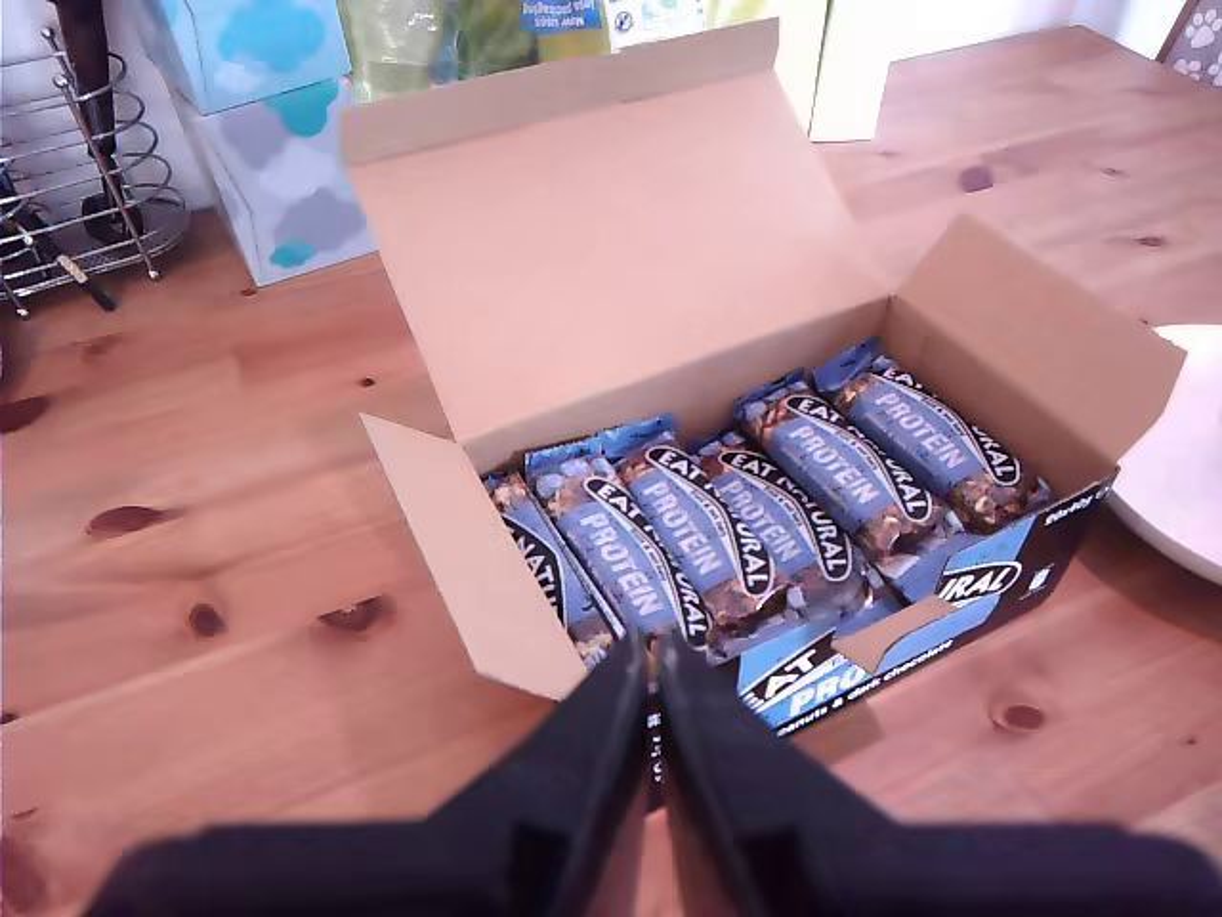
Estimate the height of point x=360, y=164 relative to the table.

Its height is 6.4in.

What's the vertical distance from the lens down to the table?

It's 13.6in up.

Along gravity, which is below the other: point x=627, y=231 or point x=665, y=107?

Point x=627, y=231 is lower.

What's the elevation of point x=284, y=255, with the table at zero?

Its height is 0.7in.

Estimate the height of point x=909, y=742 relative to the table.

It's 0.0in up.

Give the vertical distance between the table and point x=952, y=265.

It's 4.3in up.

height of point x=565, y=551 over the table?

Its height is 2.9in.

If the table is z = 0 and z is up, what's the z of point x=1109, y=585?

Its height is 0.0in.

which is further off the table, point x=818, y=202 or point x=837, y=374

It's point x=818, y=202.

